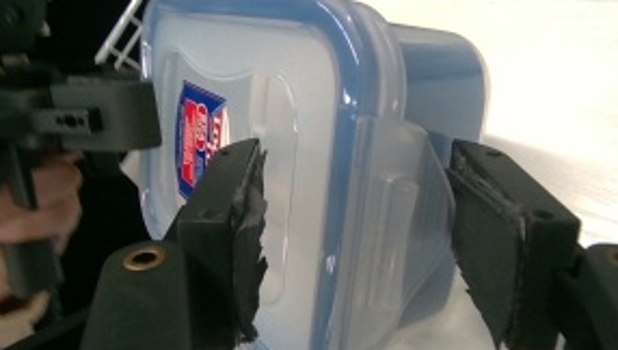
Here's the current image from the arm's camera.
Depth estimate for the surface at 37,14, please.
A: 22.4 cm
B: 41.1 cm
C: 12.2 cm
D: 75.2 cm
A
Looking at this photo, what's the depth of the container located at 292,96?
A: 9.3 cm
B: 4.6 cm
A
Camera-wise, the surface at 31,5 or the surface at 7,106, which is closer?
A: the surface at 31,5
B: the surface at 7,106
B
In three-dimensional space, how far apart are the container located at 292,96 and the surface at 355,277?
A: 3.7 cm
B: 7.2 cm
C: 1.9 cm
A
